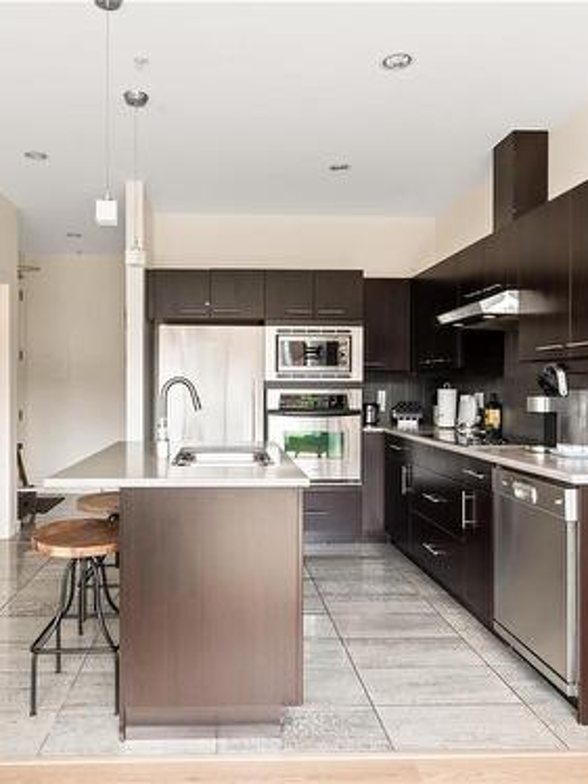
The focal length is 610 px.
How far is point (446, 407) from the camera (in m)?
4.684
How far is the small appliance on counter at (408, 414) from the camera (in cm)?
494.5
